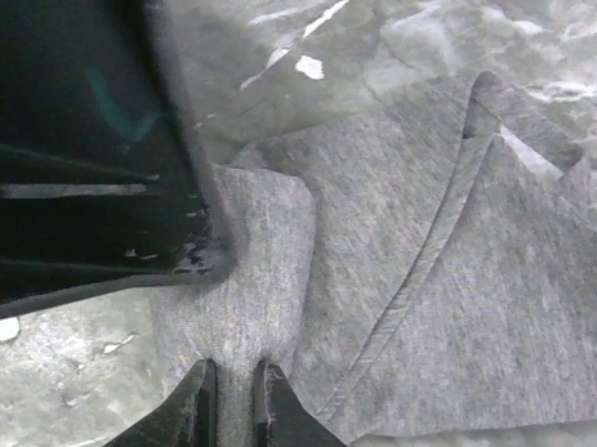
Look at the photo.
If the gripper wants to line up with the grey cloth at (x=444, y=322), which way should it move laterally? right
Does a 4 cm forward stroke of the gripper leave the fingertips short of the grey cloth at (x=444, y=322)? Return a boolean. false
